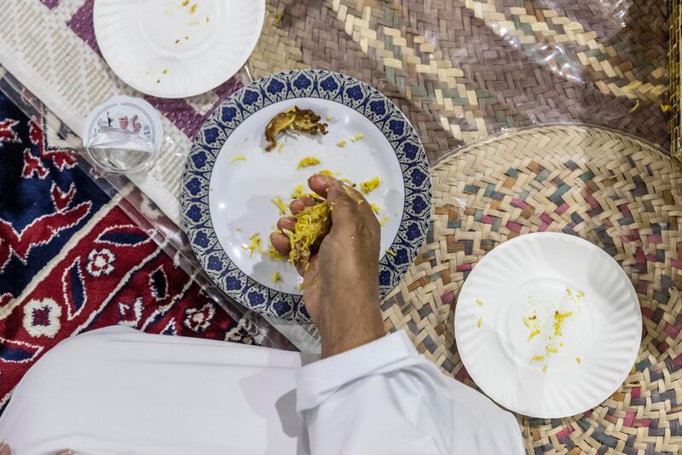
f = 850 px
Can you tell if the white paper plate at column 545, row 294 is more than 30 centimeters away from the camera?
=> yes
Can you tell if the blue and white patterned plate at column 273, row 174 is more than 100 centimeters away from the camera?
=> no
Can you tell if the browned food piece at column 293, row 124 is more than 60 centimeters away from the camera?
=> yes
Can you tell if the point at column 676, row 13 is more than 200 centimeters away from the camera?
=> no
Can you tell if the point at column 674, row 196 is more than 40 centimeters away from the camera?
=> yes
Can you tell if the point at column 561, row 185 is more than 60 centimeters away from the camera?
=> yes
